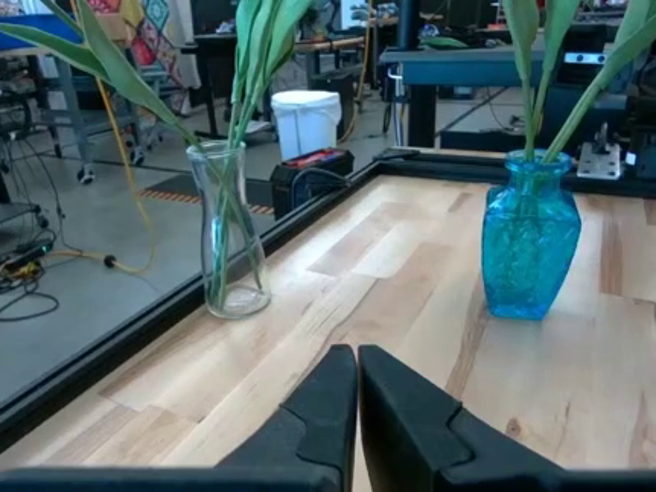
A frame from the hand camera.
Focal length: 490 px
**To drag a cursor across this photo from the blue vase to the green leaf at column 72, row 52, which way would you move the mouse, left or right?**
left

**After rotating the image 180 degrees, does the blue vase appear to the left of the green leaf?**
yes

